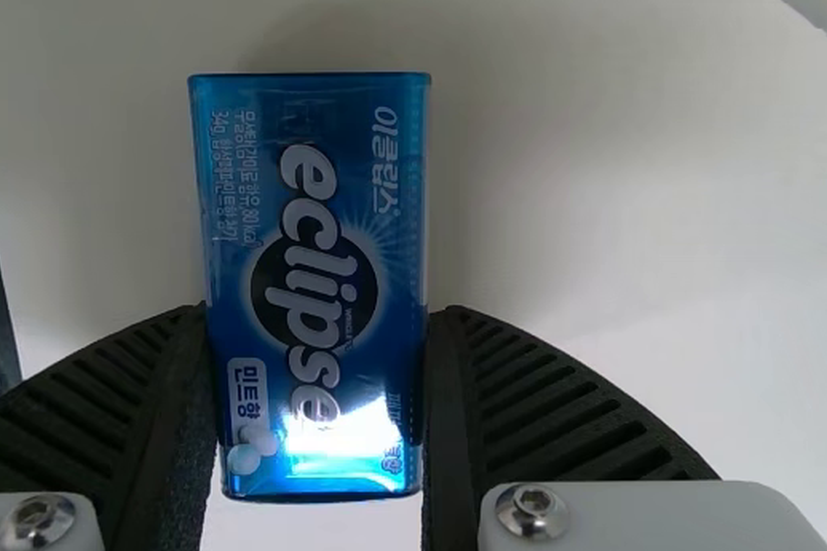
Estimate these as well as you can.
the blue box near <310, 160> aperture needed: 1.4 inches.
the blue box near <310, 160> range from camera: 3.8 inches.
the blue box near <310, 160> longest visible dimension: 2.8 inches.
